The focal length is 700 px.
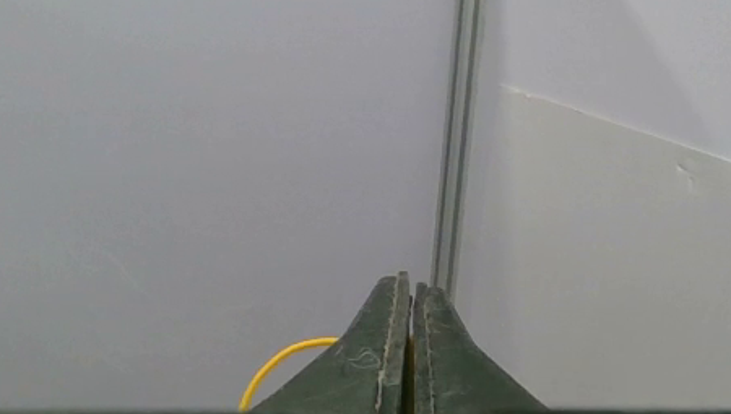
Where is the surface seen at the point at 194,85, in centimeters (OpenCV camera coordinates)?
(-19.2, -13.8, 81.6)

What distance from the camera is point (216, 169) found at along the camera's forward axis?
858mm

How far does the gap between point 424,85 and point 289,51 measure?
0.197 meters

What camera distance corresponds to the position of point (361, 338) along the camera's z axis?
0.354 feet

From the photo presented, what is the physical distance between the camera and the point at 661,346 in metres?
0.722

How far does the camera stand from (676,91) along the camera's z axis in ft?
2.237

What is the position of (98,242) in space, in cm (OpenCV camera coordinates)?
(-30.1, 4.1, 82.2)

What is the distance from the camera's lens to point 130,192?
821 mm

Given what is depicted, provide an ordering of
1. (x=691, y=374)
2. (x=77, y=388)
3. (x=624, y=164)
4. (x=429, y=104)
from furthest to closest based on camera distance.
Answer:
(x=429, y=104)
(x=77, y=388)
(x=624, y=164)
(x=691, y=374)

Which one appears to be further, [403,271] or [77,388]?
[403,271]

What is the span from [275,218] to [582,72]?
1.375ft

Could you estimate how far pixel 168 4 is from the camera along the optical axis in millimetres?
778

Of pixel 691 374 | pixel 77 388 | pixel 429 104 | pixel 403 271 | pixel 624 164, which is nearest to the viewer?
pixel 691 374

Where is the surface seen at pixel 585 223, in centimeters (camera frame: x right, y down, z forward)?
(25.9, 1.9, 80.7)

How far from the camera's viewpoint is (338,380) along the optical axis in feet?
0.298

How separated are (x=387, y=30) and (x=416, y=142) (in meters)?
0.159

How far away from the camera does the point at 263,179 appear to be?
889 millimetres

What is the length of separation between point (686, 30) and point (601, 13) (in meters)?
0.113

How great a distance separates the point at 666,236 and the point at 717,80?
0.542ft

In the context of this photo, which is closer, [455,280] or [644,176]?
[644,176]

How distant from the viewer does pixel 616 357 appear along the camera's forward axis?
0.783 metres

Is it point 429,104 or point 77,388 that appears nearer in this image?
point 77,388

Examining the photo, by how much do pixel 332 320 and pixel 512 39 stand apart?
445 mm
